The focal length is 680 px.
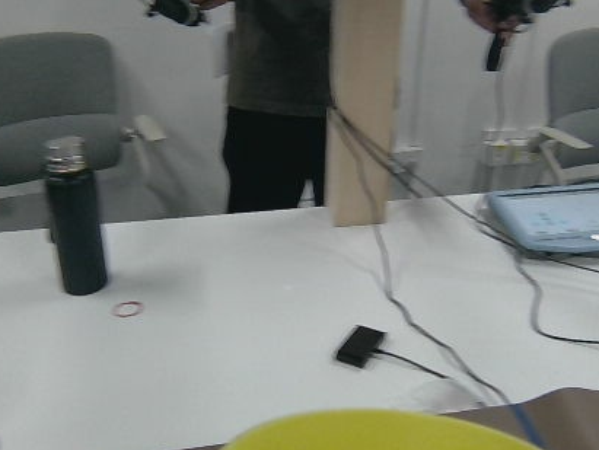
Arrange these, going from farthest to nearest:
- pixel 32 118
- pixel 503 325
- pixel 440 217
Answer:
1. pixel 32 118
2. pixel 440 217
3. pixel 503 325

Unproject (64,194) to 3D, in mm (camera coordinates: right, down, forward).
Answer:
(-321, -41, 947)

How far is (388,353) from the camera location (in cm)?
86.7

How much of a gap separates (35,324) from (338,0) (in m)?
0.64

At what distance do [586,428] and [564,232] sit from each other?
568 millimetres

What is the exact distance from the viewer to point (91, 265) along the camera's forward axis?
998 mm

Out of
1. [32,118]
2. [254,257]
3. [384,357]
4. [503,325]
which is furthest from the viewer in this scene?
[32,118]

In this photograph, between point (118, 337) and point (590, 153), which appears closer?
point (118, 337)

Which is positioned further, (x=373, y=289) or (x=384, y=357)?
(x=373, y=289)

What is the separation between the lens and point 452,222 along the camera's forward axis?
3.915 feet

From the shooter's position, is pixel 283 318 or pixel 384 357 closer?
pixel 384 357

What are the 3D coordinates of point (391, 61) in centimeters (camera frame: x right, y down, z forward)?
(14.4, -25.5, 106.7)

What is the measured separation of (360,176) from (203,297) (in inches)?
13.73

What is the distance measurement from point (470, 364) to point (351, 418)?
0.71 m

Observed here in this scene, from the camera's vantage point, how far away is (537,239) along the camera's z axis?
3.549ft

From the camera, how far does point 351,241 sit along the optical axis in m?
1.13

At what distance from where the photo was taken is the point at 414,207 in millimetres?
1248

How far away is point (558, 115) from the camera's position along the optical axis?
212.1 centimetres

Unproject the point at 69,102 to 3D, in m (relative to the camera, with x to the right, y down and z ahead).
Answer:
(-0.697, -0.370, 2.106)

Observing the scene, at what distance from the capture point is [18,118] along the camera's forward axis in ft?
6.66

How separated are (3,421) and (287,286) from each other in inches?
16.54

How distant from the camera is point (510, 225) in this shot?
113.5 cm

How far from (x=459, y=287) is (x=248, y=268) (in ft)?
1.07
